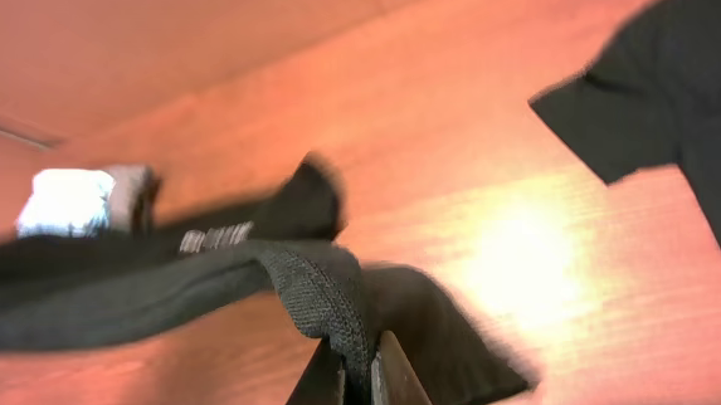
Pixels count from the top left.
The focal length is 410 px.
Determine the distance from point (x=376, y=200) to point (x=165, y=352). (Unit: inches) Digits only.
Answer:
16.4
How far are point (x=593, y=398) and point (x=510, y=53) from each other? (Unit: inches) Digits only.
Answer:
18.1
I need the actual distance from point (x=366, y=208) to point (x=545, y=86), not the on-screen one. (Unit: inches) Digits only.
Answer:
11.8
In terms of distance to the camera, which is greater: point (x=593, y=398) or point (x=376, y=200)?
Answer:
point (x=376, y=200)
What is the range offset of point (x=165, y=352) behind point (x=545, y=86)? (Unit: inches) Digits only.
Answer:
3.4
How far from the camera would you say point (x=510, y=53) is? (Unit: inches) Digits only.
Answer:
23.6
